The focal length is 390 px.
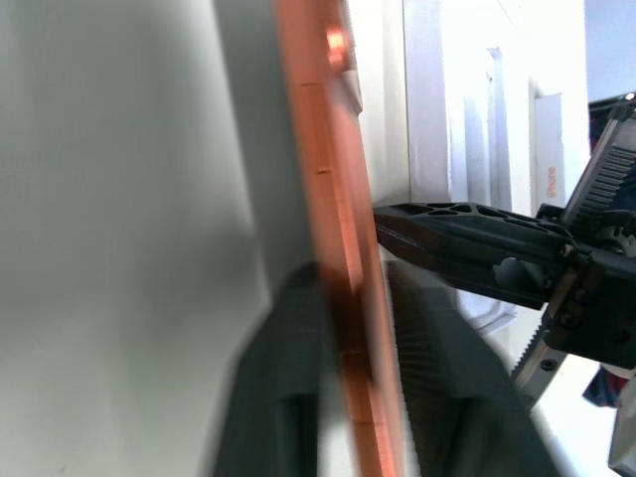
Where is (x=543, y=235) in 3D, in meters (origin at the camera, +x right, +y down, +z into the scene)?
(0.086, -0.002, 0.149)

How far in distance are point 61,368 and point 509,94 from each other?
0.321 metres

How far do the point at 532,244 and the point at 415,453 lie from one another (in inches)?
4.06

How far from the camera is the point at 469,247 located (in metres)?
0.147

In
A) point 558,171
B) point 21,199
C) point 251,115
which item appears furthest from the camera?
point 558,171

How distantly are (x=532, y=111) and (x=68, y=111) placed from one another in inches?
15.36

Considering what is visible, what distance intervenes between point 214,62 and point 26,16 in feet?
0.147

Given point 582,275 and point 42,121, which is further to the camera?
point 582,275

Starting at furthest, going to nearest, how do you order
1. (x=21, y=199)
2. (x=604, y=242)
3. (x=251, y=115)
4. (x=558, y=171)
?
(x=558, y=171) > (x=604, y=242) > (x=251, y=115) > (x=21, y=199)

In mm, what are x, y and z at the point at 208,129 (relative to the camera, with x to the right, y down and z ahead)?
(-31, -31, 111)

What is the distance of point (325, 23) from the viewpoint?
79 millimetres

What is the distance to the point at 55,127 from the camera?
0.084 metres

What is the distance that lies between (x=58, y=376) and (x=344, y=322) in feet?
0.210

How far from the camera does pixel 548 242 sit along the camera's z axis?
0.481 ft

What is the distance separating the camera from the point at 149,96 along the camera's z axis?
99 mm

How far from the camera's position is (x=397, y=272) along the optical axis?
0.279 feet

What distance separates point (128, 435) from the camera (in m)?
0.094

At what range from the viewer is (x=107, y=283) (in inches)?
3.60

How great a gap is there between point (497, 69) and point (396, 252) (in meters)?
0.202

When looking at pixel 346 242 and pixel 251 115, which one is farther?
pixel 251 115

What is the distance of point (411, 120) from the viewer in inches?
7.62

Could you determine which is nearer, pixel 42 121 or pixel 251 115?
pixel 42 121

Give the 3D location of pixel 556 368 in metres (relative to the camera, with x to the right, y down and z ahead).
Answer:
(0.096, 0.052, 0.156)
